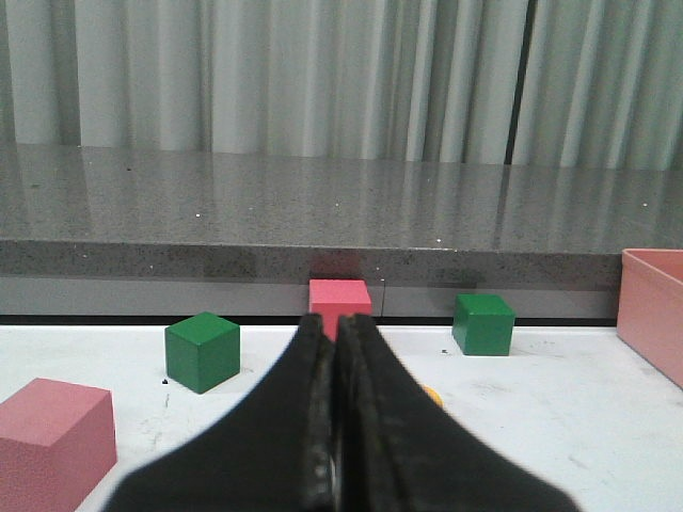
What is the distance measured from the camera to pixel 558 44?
3.797 ft

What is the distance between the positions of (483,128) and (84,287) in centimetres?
92.5

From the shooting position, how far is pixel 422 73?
3.750ft

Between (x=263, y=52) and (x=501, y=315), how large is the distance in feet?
2.700

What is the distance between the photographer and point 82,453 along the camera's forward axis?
0.339 metres

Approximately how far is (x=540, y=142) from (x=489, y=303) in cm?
79.1

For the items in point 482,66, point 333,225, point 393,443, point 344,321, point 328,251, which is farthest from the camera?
point 482,66

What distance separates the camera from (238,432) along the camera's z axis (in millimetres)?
70

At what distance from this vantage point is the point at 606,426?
450mm

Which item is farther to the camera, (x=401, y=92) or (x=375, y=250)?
(x=401, y=92)

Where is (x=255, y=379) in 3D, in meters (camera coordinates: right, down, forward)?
(-0.081, 0.137, 0.488)

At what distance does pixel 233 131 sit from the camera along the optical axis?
1.135m

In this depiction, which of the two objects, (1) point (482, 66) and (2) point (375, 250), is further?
(1) point (482, 66)

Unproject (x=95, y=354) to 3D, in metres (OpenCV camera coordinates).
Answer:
(-0.241, 0.120, 0.515)

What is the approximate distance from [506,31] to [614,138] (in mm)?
365

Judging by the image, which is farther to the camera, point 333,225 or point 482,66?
point 482,66

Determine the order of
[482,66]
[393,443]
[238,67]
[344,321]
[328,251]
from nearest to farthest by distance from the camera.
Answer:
[393,443], [344,321], [328,251], [238,67], [482,66]

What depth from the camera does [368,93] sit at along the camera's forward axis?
3.746ft

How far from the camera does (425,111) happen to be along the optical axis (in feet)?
3.875

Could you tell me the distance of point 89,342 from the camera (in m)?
0.536

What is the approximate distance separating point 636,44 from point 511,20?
28.7 cm

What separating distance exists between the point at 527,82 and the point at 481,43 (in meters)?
0.135

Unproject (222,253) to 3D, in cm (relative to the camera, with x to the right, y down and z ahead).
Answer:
(-12.9, 2.3, 56.3)
